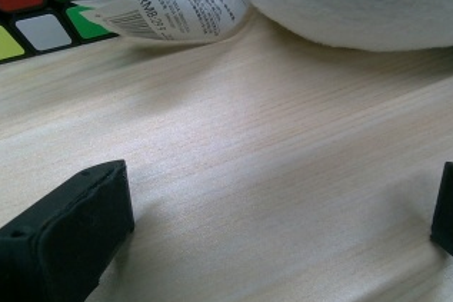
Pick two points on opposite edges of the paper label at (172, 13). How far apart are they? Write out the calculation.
True span ≈ 5.9 cm
Opposite edges: (82, 13), (245, 13)
Span in pixels = 245 − 82 = 163 px
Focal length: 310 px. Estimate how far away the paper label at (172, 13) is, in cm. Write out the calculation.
Distance = focal length × true span ÷ span in pixels = 310 × 5.9 ÷ 163 = 11.2 cm
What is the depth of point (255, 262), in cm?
9.3
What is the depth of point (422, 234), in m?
0.096
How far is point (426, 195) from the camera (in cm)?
10.2
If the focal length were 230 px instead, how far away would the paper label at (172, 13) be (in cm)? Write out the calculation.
Distance = focal length × true span ÷ span in pixels = 230 × 5.9 ÷ 163 = 8.3 cm
